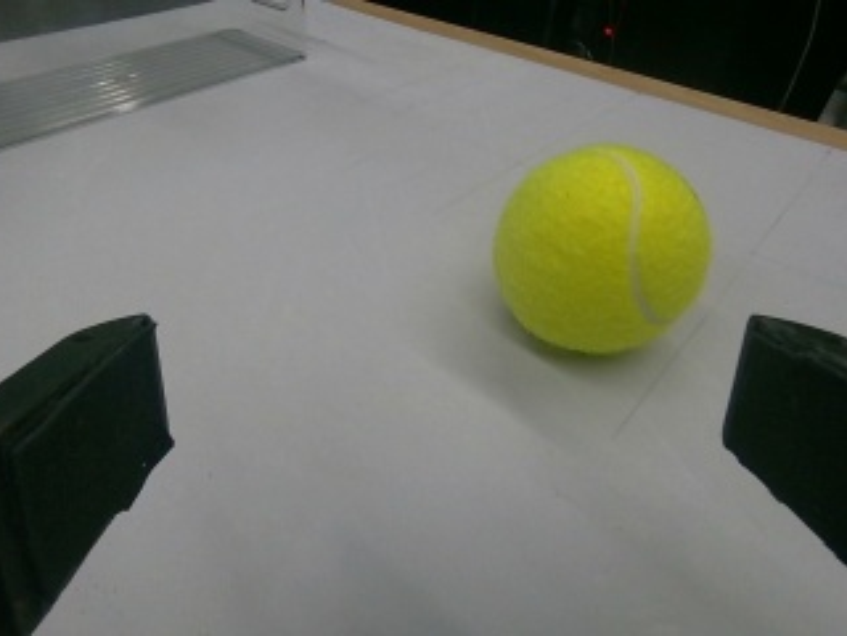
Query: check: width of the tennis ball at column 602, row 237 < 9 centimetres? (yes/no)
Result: Yes.
